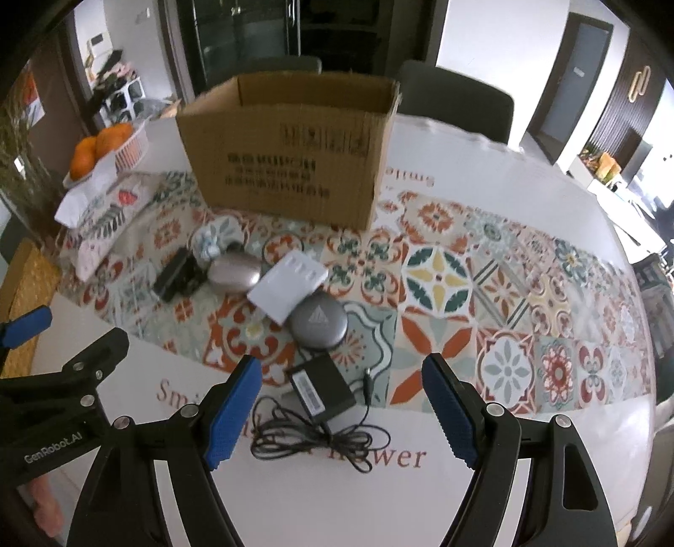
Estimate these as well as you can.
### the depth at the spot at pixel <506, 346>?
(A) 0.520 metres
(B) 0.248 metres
(B)

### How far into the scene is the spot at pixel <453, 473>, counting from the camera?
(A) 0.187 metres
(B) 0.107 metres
(A)

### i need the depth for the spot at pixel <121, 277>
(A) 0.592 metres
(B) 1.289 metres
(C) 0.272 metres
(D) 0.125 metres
(C)

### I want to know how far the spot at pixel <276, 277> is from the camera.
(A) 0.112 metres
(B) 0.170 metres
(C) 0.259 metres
(C)

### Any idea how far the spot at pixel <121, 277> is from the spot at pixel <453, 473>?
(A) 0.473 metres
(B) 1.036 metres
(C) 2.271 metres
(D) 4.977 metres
(A)

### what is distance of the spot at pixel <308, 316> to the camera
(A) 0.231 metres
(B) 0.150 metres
(A)

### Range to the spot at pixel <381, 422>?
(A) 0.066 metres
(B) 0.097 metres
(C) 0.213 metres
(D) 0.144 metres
(C)

